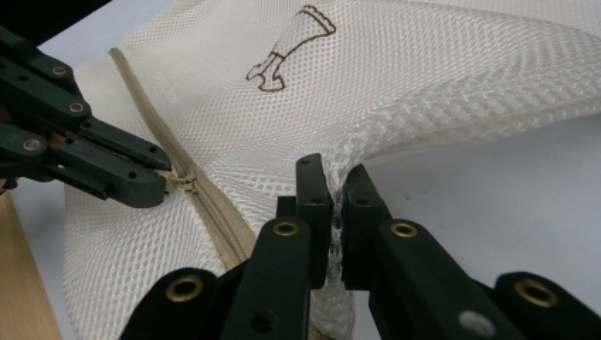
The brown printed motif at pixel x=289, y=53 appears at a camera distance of 22.7 centimeters.
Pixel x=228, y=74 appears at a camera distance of 25.7 centimeters.
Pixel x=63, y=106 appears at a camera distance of 13.8 centimeters.
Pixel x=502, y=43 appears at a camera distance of 16.7 centimeters.
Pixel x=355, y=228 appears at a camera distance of 7.7 centimeters.
